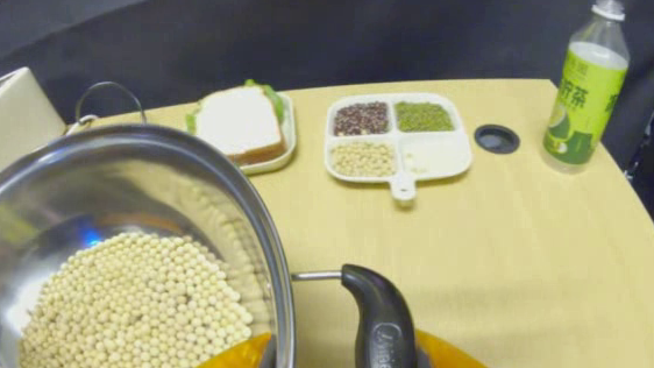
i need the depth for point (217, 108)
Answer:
~46 cm.
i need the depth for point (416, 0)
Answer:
~54 cm.
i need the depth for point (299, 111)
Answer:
~51 cm.
